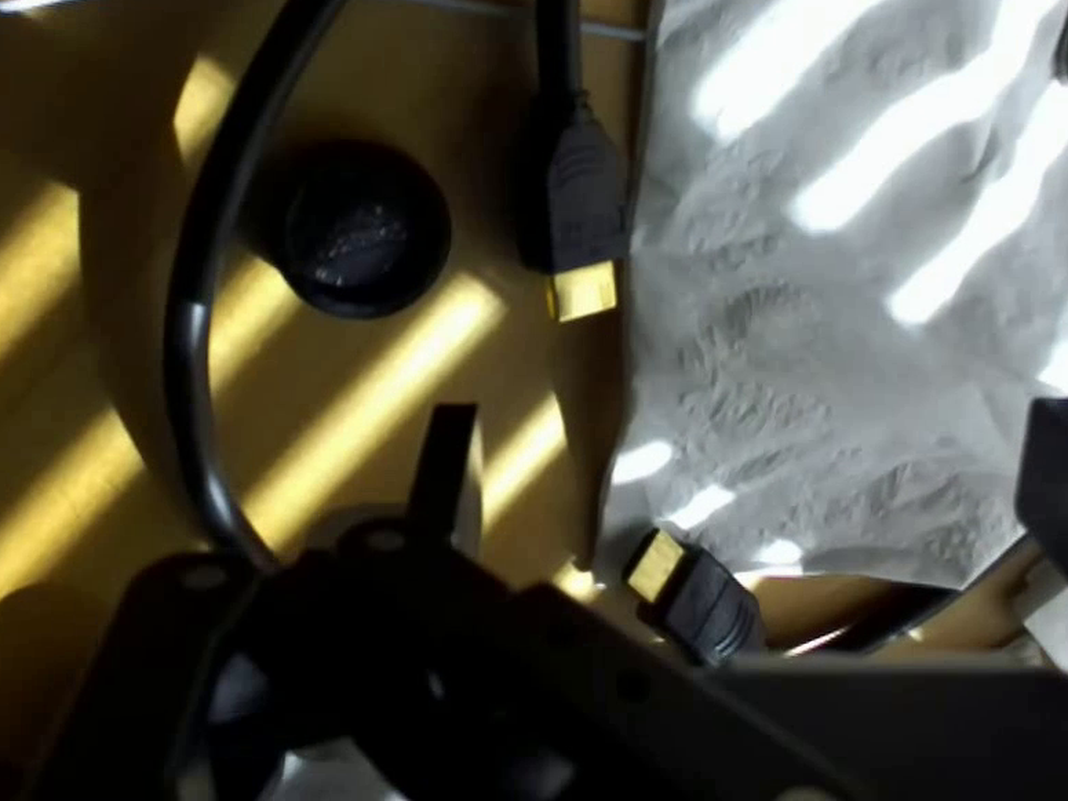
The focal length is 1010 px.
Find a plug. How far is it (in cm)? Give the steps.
Position in the image: (569, 206)
Edges: (565, 97), (578, 317)
Size in the image = √((578 - 565)² + (317 - 97)²) = 220 px
Real size ≈ 4.0 cm
Distance from the camera = focal length · real size / size in the image = 1010 · 4.0 / 220 = 18.4 cm
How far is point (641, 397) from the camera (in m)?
0.198
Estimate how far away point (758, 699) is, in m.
0.090
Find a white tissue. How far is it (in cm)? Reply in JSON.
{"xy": [943, 244], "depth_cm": 21.2}
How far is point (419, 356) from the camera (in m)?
0.193
